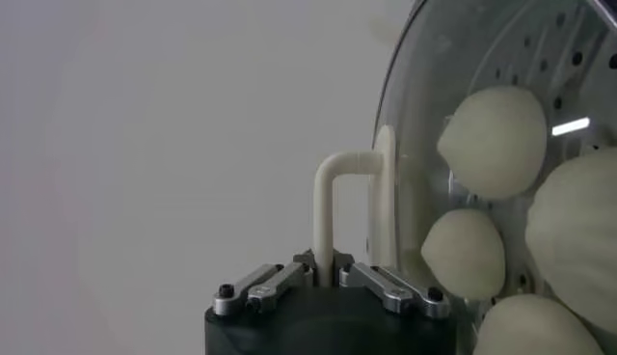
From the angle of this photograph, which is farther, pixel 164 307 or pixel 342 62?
pixel 342 62

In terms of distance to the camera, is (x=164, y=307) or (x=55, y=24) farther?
(x=55, y=24)

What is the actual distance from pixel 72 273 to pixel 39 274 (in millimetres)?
58

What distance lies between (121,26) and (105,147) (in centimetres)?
24.7

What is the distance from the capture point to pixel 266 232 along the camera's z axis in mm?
535

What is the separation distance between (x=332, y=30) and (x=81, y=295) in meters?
0.644

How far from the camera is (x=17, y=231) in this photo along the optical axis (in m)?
0.544

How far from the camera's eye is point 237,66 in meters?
0.598

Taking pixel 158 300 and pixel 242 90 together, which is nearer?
pixel 158 300

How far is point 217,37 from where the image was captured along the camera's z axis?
61.4 centimetres

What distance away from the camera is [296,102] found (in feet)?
1.896

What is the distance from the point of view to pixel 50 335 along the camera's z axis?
0.511 meters

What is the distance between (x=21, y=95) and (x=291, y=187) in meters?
0.535

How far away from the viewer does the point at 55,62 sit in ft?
1.957

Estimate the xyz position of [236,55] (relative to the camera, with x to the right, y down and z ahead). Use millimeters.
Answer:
(-140, -235, 603)

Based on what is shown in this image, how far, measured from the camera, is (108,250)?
1.756ft

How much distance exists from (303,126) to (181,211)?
0.258m

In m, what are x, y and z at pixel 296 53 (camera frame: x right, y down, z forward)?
(-0.026, -0.237, 0.599)

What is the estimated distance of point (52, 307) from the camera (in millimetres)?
519

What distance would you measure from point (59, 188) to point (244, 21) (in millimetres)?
458

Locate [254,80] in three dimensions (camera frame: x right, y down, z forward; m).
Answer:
(-0.105, -0.183, 0.591)
